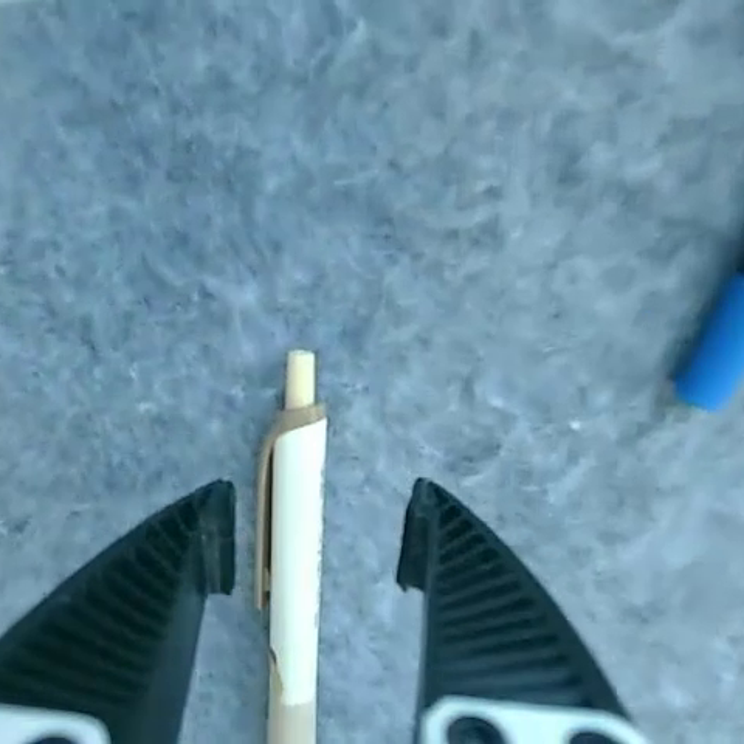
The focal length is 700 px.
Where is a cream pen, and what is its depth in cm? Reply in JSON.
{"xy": [298, 512], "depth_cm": 13.7}
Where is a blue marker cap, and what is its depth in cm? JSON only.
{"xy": [723, 343], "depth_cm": 12.7}
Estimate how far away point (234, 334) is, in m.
0.140
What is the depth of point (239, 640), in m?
0.156
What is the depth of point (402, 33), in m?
0.124
